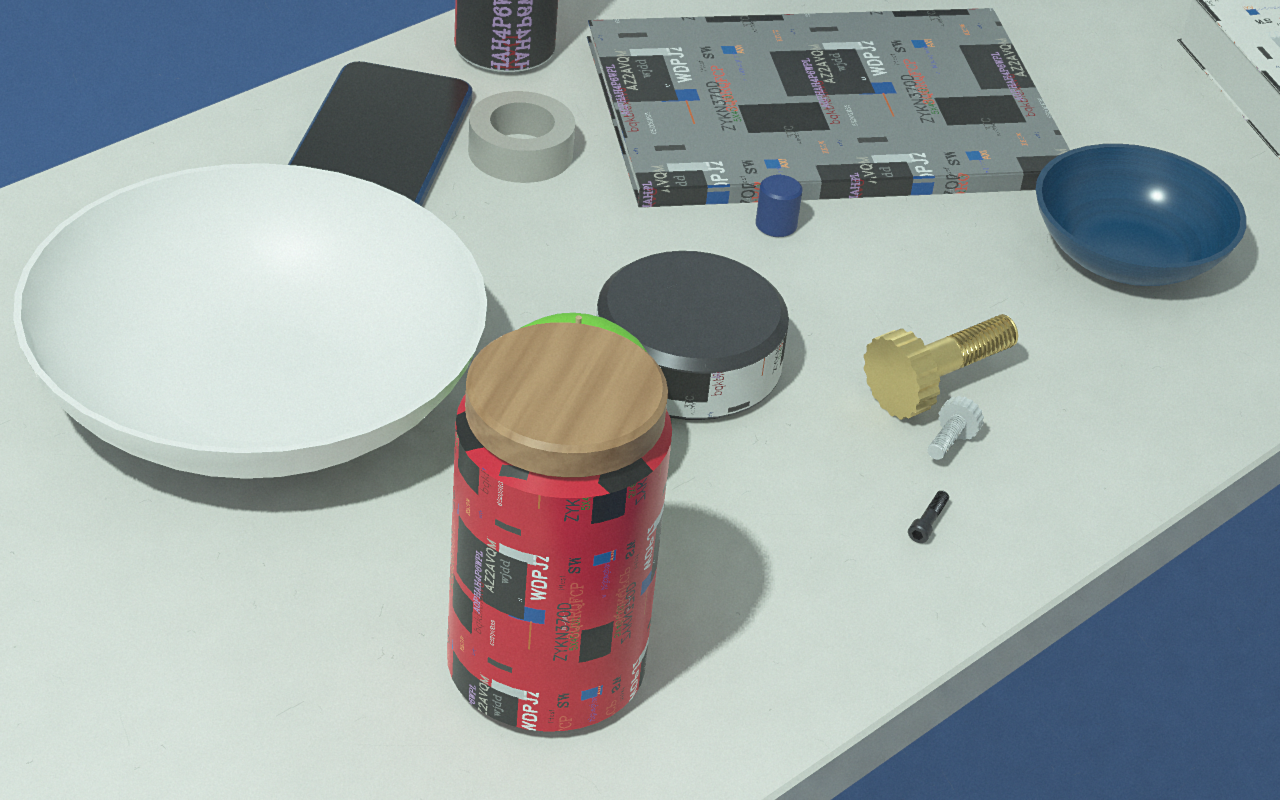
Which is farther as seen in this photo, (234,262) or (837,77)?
(837,77)

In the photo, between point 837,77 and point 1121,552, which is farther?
point 837,77

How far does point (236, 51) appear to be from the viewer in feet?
8.849

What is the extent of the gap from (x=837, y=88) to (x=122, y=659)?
515 millimetres

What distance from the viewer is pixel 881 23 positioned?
4.331 feet

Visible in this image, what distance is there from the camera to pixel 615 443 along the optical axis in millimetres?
839

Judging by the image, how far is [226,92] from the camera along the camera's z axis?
103.72 inches

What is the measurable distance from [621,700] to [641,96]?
41.6 centimetres

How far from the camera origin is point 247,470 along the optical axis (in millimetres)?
975

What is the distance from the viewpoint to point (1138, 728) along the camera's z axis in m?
2.026

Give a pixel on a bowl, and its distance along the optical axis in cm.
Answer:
(250, 318), 109.7 cm

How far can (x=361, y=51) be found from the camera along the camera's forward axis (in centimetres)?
127.9

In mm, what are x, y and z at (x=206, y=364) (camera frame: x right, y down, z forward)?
(-189, -16, 1071)

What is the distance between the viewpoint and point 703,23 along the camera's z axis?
130.6 cm

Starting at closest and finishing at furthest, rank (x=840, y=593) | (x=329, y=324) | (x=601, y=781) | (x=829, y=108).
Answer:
(x=601, y=781) < (x=840, y=593) < (x=329, y=324) < (x=829, y=108)

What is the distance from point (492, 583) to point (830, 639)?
164 mm

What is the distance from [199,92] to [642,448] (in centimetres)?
187.4

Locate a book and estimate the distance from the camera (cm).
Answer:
(822,105), 125.4 cm

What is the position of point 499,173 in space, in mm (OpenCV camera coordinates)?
(-69, -111, 1199)
